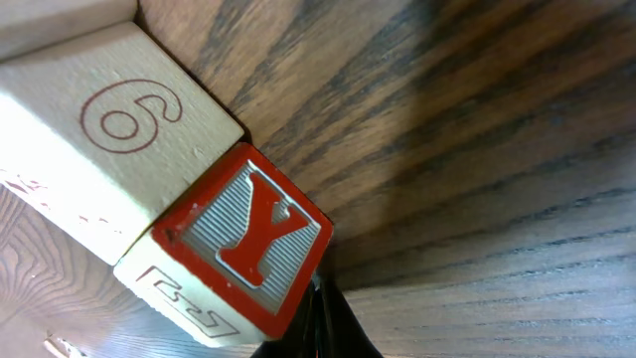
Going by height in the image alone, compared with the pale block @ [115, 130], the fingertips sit lower.
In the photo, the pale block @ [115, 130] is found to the left of the gripper.
